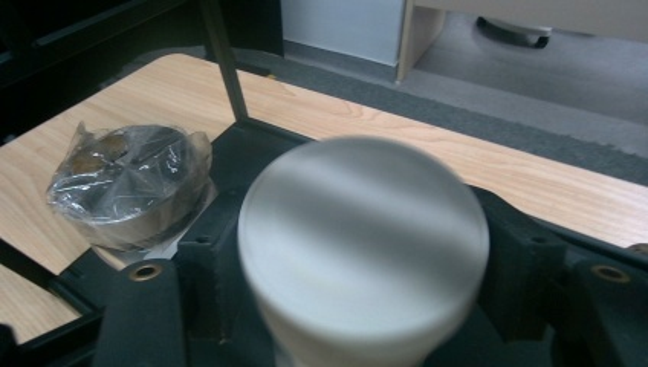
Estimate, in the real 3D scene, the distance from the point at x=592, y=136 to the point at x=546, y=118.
around 17.4 cm
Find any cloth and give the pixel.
not in view
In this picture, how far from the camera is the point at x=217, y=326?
around 7.6 cm
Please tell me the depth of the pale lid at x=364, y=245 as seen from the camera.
around 7.8 cm
